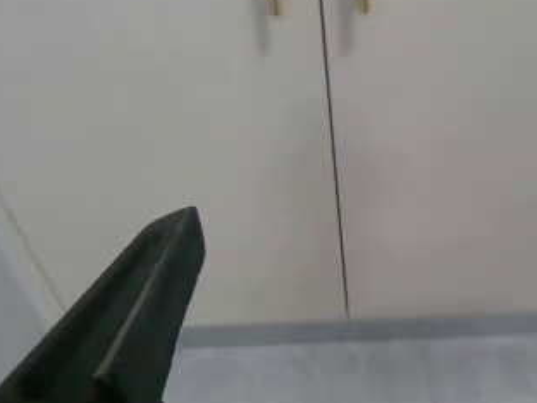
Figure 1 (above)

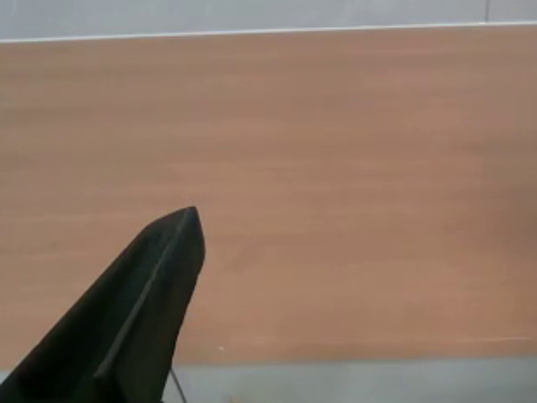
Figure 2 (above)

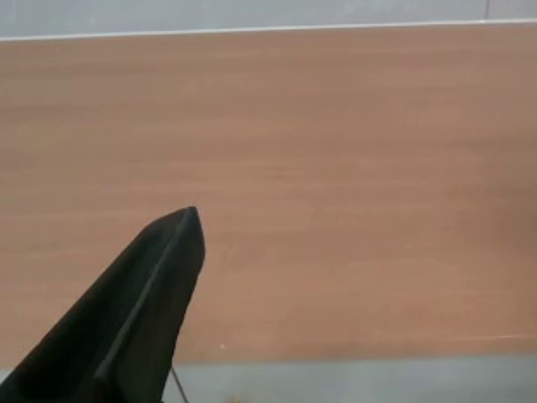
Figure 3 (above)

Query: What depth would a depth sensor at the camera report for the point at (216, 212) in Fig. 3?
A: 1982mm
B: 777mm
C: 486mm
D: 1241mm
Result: C: 486mm
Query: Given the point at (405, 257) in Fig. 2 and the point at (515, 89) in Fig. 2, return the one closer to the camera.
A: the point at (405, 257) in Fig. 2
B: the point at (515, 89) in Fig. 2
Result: A: the point at (405, 257) in Fig. 2
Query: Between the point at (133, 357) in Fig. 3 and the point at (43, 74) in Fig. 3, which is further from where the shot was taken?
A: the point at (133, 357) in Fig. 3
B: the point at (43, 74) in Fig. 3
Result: B: the point at (43, 74) in Fig. 3
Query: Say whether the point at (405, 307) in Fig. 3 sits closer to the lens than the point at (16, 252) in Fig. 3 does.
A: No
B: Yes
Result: B: Yes
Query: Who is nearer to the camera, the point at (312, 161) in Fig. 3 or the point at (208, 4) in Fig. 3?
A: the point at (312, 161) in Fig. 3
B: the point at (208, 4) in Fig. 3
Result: A: the point at (312, 161) in Fig. 3
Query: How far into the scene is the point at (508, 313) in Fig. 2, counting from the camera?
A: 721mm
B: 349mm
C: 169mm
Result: B: 349mm
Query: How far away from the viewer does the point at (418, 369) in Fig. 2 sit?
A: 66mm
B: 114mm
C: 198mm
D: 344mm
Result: D: 344mm
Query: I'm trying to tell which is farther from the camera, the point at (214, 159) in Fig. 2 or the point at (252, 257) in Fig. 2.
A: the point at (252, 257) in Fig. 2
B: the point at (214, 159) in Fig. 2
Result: B: the point at (214, 159) in Fig. 2
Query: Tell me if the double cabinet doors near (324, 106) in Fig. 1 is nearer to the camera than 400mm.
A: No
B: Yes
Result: A: No
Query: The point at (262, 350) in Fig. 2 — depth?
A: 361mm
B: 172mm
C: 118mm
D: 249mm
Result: A: 361mm
